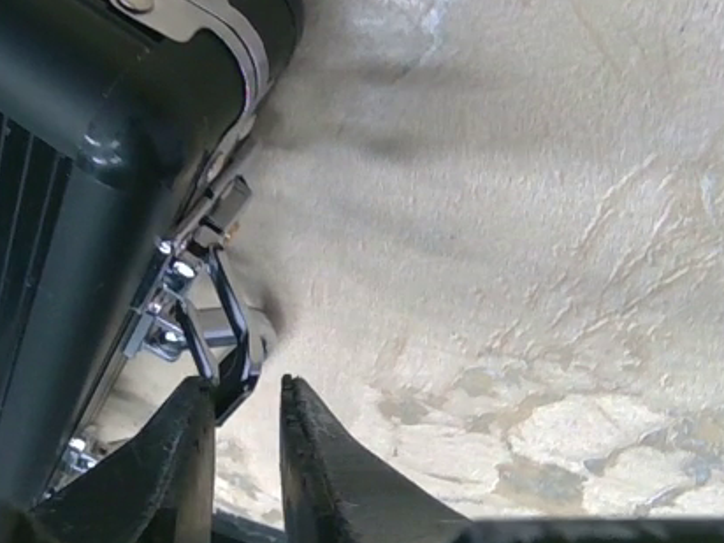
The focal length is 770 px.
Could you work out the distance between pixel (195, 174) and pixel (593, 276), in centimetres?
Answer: 9.5cm.
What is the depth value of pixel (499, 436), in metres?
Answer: 0.227m.
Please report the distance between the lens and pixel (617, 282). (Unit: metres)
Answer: 0.177m.
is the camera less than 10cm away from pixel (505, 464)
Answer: No.
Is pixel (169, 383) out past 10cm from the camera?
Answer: Yes.
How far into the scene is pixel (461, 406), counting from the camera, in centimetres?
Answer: 22.4cm.
